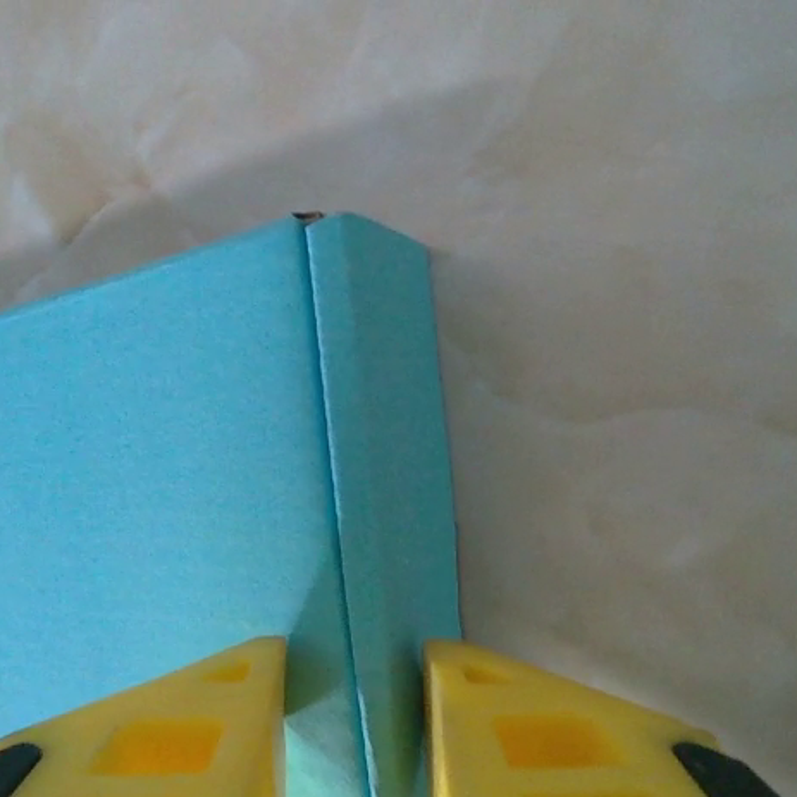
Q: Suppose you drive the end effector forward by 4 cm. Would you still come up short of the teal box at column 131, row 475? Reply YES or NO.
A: NO.
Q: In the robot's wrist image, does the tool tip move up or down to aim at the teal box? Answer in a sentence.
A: Go up.
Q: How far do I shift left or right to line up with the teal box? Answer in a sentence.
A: My estimate is 3.5 cm to the left.
